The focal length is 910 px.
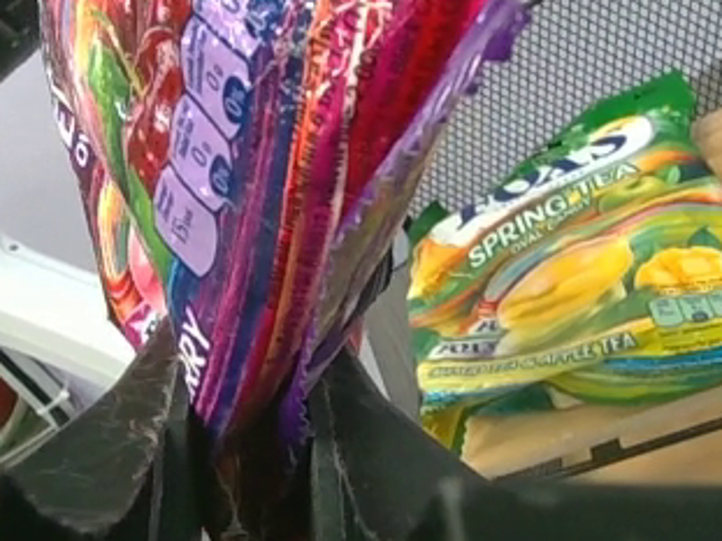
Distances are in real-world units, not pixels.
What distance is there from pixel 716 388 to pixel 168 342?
0.21 m

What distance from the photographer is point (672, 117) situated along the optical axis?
36.4cm

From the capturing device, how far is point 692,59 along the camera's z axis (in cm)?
38.1

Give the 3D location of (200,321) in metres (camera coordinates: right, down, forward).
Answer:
(-0.018, 0.006, 0.099)

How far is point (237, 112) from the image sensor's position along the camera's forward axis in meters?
0.08

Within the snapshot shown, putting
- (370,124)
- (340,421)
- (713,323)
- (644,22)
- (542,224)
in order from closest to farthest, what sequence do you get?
(370,124) → (340,421) → (713,323) → (542,224) → (644,22)

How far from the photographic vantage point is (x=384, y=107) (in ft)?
0.25

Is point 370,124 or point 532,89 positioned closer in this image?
point 370,124

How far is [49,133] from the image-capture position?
752 millimetres

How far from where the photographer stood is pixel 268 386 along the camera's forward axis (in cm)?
9.9

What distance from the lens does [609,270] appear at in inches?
11.88

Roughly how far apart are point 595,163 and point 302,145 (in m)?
0.29

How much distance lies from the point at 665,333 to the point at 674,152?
9.5 centimetres

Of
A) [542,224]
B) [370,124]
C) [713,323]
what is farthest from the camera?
[542,224]

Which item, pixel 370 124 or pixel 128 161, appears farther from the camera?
pixel 128 161

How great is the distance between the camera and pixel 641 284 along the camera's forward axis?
288 mm

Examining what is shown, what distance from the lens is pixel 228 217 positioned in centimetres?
8.8

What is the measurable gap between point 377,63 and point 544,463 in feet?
0.83

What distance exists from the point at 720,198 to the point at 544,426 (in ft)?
0.32

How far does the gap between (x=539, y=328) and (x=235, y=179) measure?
0.755ft

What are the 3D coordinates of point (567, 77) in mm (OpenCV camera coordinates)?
(87, -82, 392)

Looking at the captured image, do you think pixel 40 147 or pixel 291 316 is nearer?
pixel 291 316

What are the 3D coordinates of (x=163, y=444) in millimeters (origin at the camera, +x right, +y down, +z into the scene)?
(-20, 17, 89)
